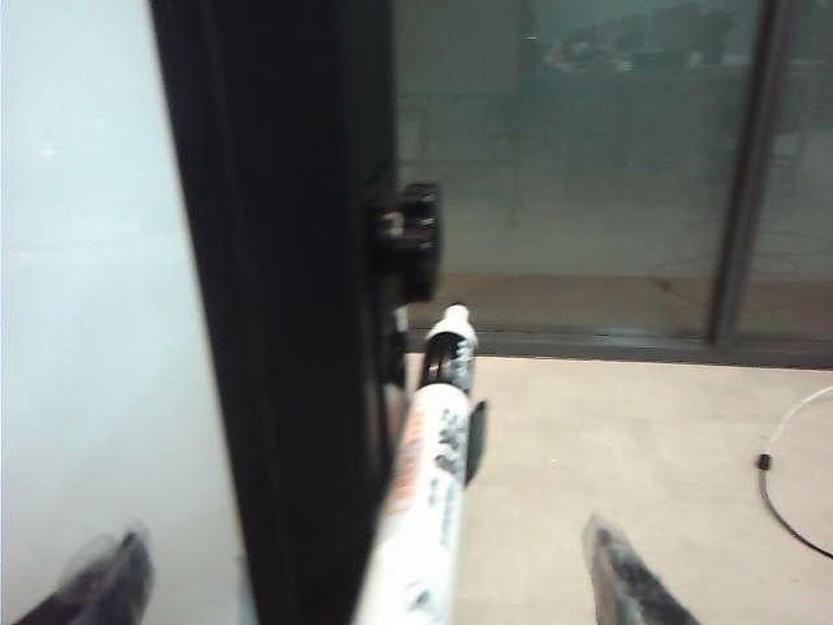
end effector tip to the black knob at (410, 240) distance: 5 cm
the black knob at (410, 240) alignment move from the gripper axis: right: 1 cm; up: 4 cm
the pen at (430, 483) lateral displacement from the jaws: right: 1 cm
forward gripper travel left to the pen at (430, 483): 2 cm
